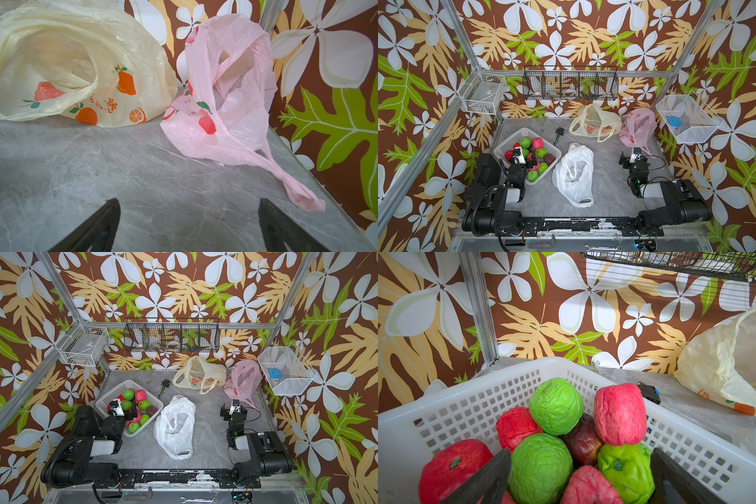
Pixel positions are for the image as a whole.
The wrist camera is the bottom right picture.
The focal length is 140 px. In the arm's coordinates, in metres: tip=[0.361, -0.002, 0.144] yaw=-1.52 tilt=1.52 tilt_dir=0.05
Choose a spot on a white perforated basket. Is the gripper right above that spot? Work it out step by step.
White perforated basket: at (509, 375)
Where the gripper would land: (571, 500)
Offset right in the picture: about -0.104 m
Offset up in the picture: about 0.132 m
Picture right, in the arm's axes = (cos(yaw), sin(yaw)) = (cos(-1.52), sin(-1.52)) = (0.051, -0.999)
Picture up, in the arm's axes = (-sin(yaw), cos(yaw)) = (0.999, 0.051)
Move = offset right * picture right + offset up * picture up = -0.104 * (0.051, -0.999) + 0.132 * (0.999, 0.051) = (0.127, 0.111) m
Goal = tip + move = (0.361, -0.002) + (0.127, 0.111) = (0.488, 0.109) m
Distance to move = sqrt(0.127^2 + 0.111^2) = 0.169 m
Lined up (within 0.02 m)? 0.169 >= 0.02, so no
